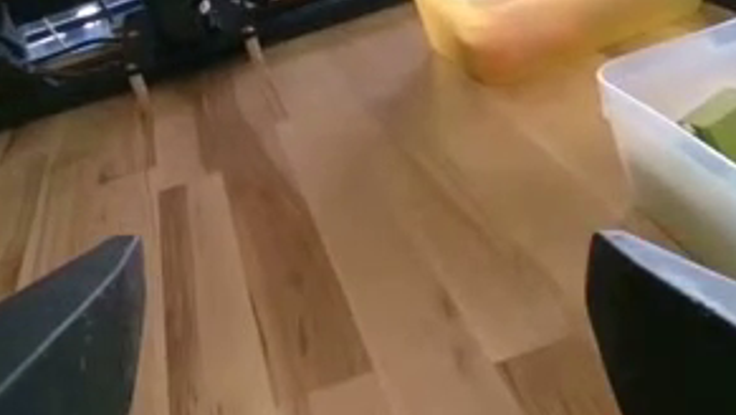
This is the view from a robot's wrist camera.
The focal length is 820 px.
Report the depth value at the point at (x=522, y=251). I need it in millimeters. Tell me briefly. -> Approximately 402 mm.
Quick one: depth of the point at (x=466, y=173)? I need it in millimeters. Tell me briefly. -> Close to 475 mm.
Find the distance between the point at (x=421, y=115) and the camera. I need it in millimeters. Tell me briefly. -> I'd estimate 552 mm.
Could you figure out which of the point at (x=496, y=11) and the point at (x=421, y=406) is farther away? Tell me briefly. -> That's the point at (x=496, y=11).
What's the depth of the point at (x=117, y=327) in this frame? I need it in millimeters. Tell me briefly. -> Depth: 92 mm.
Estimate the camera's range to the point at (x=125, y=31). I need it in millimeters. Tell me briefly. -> 721 mm, roughly.
